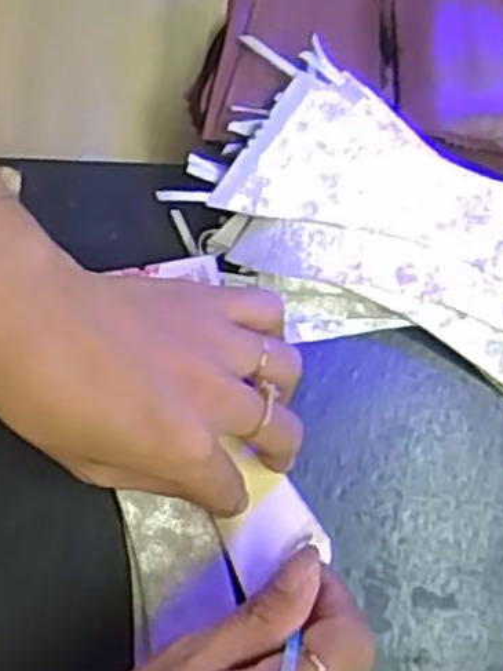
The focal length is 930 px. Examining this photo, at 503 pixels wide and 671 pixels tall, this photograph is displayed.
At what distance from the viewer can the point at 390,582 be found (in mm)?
396

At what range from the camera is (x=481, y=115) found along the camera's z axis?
15.91 inches

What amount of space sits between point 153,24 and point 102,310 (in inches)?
7.54

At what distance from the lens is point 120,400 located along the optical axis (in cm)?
30.8

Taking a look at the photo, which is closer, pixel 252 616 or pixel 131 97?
pixel 252 616

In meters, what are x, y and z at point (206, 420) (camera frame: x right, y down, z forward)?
(-0.016, 0.028, 0.315)

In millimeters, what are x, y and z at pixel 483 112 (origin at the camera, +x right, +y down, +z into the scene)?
(98, -97, 408)

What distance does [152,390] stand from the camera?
311mm

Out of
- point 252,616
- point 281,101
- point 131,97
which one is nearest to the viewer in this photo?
point 252,616

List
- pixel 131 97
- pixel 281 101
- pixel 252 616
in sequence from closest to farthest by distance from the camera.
pixel 252 616, pixel 281 101, pixel 131 97

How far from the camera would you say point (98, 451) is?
31.5 cm

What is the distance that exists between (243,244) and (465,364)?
0.354 feet

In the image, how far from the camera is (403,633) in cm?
39.4

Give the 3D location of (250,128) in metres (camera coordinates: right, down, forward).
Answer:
(-0.001, -0.084, 0.373)

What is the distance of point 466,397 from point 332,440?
0.061m

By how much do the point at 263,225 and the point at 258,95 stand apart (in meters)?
0.053

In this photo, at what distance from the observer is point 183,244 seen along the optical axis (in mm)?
403

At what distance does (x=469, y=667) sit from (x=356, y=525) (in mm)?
69

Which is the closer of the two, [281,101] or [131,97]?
[281,101]

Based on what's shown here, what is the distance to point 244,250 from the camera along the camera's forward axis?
0.388 metres

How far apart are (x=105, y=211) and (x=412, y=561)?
196mm

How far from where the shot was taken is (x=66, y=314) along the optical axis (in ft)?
1.016

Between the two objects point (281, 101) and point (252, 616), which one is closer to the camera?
point (252, 616)
